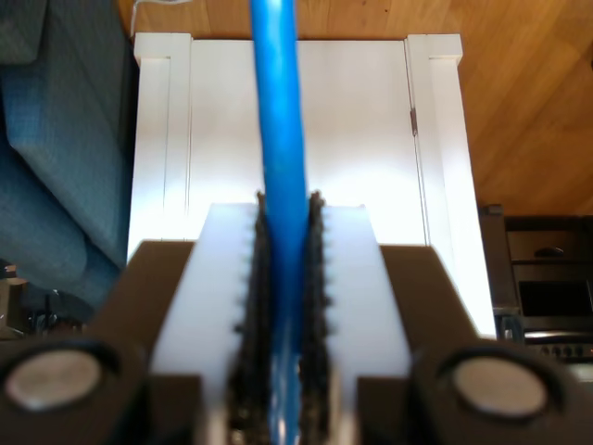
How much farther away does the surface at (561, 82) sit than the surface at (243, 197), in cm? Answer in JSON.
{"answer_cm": 42}
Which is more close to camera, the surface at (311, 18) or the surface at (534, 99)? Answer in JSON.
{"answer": "surface at (311, 18)"}
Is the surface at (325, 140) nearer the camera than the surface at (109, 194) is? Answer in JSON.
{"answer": false}
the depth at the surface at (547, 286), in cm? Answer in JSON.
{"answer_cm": 356}
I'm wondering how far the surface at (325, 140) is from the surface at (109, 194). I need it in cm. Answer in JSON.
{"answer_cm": 68}
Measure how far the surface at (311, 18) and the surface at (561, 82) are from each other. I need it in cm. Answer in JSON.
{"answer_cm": 104}
